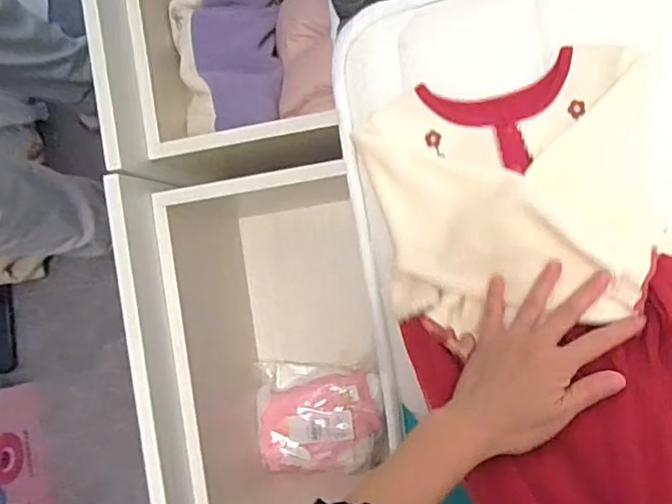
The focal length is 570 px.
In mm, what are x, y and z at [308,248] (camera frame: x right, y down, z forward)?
(-39, -2, 952)

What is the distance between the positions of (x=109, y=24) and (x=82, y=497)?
876mm

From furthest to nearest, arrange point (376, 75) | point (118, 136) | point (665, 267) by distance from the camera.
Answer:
point (118, 136) → point (376, 75) → point (665, 267)

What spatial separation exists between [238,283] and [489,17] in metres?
0.58

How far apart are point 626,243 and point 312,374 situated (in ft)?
1.91

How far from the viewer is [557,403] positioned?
14.59 inches

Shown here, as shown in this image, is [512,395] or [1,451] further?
[1,451]

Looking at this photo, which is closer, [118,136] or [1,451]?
[118,136]

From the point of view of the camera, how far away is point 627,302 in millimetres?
405

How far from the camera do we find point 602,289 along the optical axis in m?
0.41

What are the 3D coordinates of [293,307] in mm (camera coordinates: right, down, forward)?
(-64, 94, 957)

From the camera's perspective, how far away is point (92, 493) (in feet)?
3.73

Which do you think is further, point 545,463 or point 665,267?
point 665,267

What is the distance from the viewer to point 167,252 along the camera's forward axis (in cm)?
75.7

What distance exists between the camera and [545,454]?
1.182 feet

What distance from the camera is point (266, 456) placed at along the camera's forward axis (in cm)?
87.7

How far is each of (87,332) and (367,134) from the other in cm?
85.3

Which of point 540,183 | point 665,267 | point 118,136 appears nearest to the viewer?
point 665,267

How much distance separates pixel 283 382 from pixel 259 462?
0.418 ft

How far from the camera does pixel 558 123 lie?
474 millimetres

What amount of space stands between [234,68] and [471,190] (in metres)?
0.42

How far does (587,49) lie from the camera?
46.3cm

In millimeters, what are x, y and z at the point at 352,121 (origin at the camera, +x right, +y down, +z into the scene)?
(18, -120, 545)
